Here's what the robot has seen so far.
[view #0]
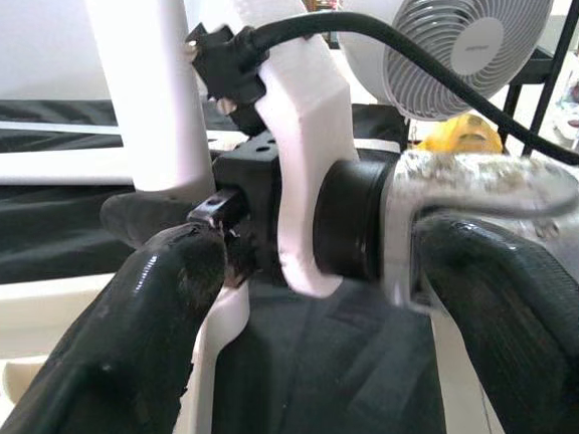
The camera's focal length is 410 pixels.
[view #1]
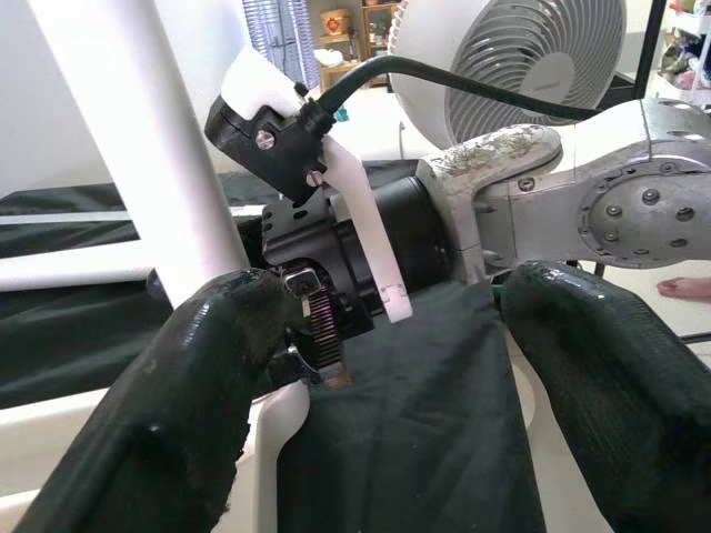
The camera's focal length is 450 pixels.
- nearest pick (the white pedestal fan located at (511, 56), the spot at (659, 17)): white pedestal fan located at (511, 56)
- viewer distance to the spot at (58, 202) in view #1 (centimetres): 60.8
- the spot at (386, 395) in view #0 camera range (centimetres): 22.9
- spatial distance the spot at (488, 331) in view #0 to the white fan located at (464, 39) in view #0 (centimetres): 51.9
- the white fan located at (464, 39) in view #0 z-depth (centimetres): 49.6
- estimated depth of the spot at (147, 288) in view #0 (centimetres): 6.8
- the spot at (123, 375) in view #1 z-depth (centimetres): 6.4
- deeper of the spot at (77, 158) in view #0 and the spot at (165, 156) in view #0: spot at (77, 158) in view #0
